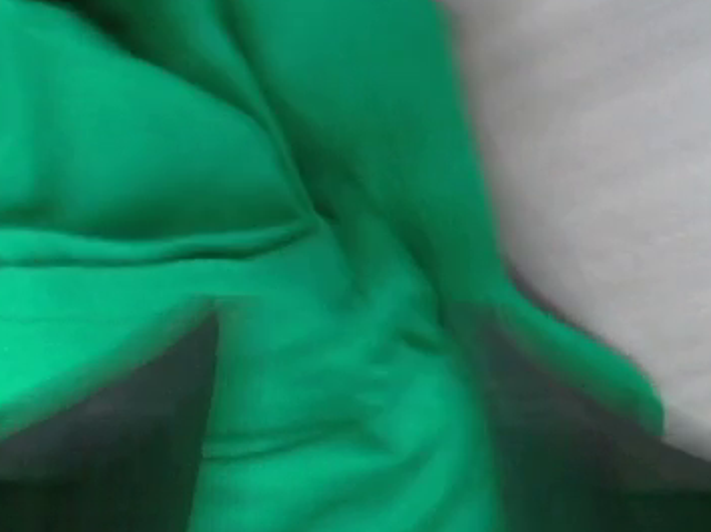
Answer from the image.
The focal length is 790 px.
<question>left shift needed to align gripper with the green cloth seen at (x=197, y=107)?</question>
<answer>yes</answer>
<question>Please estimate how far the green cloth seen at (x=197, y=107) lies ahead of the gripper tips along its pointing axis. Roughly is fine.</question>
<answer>about 9 centimetres</answer>
